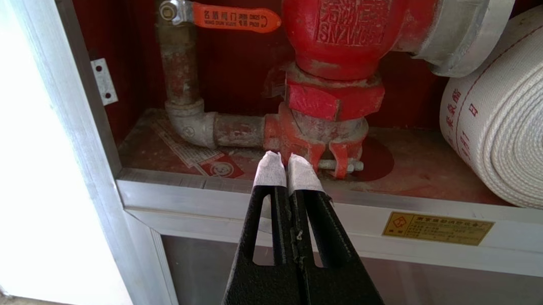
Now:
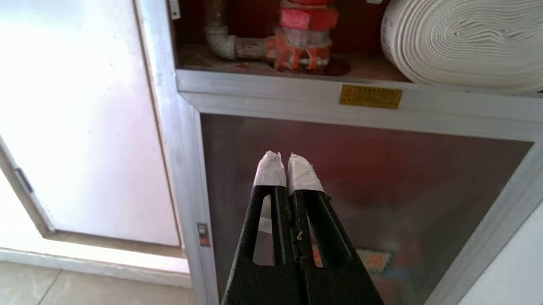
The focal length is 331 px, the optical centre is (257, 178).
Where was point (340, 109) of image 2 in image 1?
[385, 241]
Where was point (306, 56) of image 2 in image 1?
[329, 157]
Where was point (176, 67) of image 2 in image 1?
[117, 176]
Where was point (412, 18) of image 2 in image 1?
[519, 109]
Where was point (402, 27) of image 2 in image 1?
[498, 123]
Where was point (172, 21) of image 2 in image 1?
[103, 107]
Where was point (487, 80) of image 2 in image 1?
out of view
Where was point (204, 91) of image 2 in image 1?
[164, 209]
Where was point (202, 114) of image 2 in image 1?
[164, 236]
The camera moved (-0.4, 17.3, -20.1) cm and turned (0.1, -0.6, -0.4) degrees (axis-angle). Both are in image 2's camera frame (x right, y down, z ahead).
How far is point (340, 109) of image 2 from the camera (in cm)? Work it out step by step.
Match in image 1: (385, 241)
Lens distortion: small
Without the rotation = (385, 241) rotated by (-0.1, 0.6, 0.4) degrees = (389, 243)
Disparity in y = 243 - 109 = 134 px
Pixels from centre = 243 - 178 = 65 px
Depth = (focal length * move down - pixels from centre * move ahead) / disparity = (331 * 17.3 - 65 * (-20.1)) / 134 = (5726.3 - (-1306.5)) / 134 = 7032.8 / 134 = 52.5 cm
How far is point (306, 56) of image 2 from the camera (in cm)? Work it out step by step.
Match in image 1: (329, 157)
Lens distortion: small
Without the rotation = (329, 157) rotated by (-0.1, 0.6, 0.4) degrees = (333, 158)
Disparity in y = 158 - 56 = 102 px
Pixels from centre = 158 - 178 = -20 px
Depth = (focal length * move down - pixels from centre * move ahead) / disparity = (331 * 17.3 - (-20) * (-20.1)) / 102 = (5726.3 - 402) / 102 = 5324.3 / 102 = 52.2 cm
